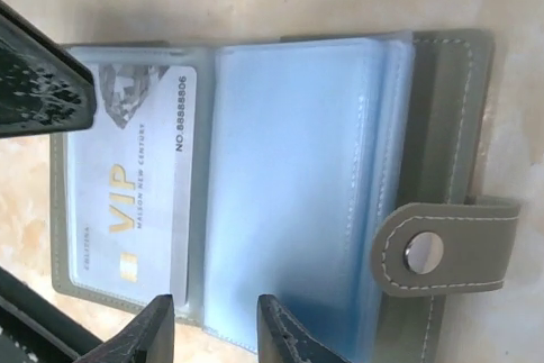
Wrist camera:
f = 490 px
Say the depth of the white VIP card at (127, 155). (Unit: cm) 17
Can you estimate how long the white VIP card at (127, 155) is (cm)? 8
